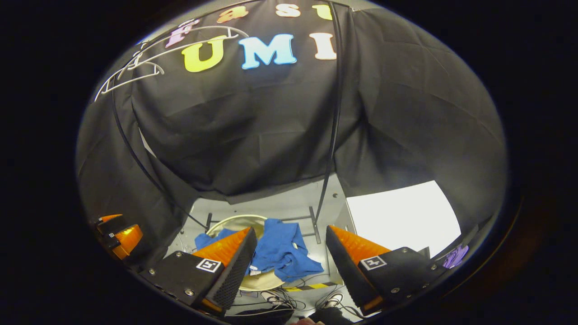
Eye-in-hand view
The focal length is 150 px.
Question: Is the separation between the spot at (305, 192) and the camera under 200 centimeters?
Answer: Yes

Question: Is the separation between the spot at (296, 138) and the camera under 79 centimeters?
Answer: No

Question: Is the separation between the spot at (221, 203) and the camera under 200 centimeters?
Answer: Yes

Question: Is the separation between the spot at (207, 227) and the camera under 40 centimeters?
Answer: No

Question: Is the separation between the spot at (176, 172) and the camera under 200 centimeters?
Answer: Yes

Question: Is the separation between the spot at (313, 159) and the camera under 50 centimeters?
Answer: No

